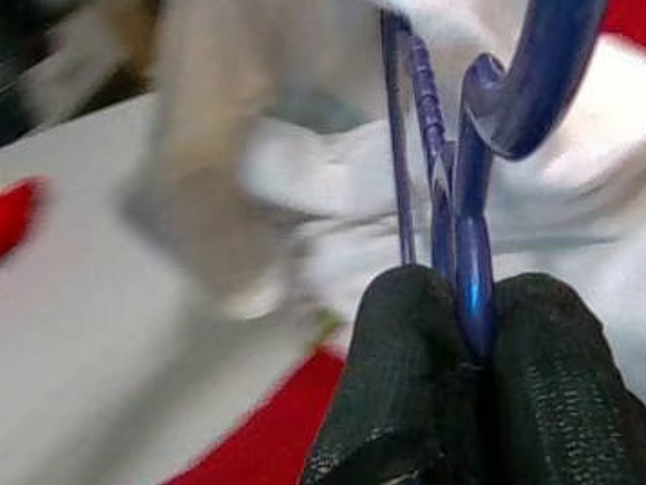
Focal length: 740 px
Point column 294, row 122 — depth? Tell me briefly.
Answer: Looks like 28.1 cm.
Which one is less deep in the scene, point column 283, row 218 or point column 563, row 382? Tell me briefly.
Answer: Should be point column 563, row 382.
Distance between point column 563, row 382 and point column 283, row 218 please
Tell me briefly.
Answer: 22.9 cm or so.
What's nearer the camera in this picture, point column 312, row 245 or point column 402, row 333? Tell me briefly.
Answer: Point column 402, row 333 is in front.
